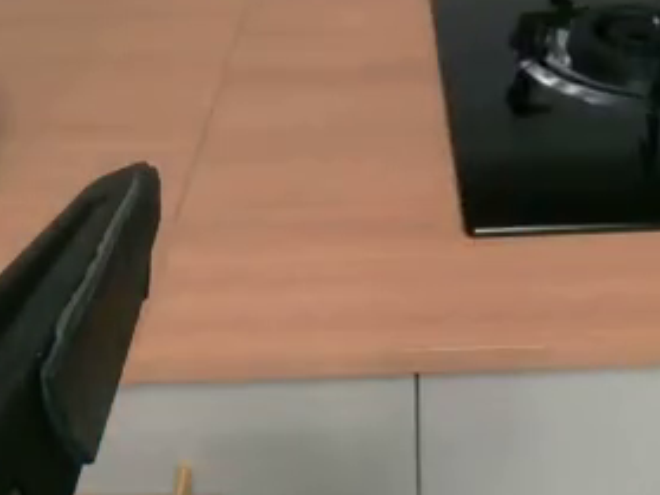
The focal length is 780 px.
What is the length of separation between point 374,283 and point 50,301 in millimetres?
380

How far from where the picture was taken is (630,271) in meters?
0.461

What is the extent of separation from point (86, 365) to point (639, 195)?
1.567 feet

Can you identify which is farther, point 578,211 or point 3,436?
point 578,211

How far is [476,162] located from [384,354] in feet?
0.584

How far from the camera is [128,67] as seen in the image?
0.682 meters

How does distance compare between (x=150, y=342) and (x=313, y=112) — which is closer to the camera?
(x=150, y=342)

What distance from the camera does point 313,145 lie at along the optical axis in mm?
576

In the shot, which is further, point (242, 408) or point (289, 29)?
point (289, 29)

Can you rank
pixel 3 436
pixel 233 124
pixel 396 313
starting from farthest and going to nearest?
pixel 233 124 > pixel 396 313 > pixel 3 436

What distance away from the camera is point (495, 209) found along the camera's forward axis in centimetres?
50.3

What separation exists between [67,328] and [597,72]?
1.999 ft

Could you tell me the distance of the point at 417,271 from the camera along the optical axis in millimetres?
472

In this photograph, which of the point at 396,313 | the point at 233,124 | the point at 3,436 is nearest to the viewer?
the point at 3,436

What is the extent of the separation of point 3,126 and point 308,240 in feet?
0.940

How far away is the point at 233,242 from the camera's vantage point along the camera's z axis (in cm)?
50.1

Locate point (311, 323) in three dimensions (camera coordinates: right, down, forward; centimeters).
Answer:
(-1.0, 4.3, 45.0)

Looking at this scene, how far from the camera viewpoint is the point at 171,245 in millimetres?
502

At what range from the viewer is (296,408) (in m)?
0.483

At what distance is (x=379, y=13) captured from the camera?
737 millimetres

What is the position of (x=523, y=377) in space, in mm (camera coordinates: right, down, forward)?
(114, 76, 451)

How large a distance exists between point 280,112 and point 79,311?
20.98 inches

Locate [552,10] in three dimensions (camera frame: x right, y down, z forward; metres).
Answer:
(0.209, -0.223, 0.702)
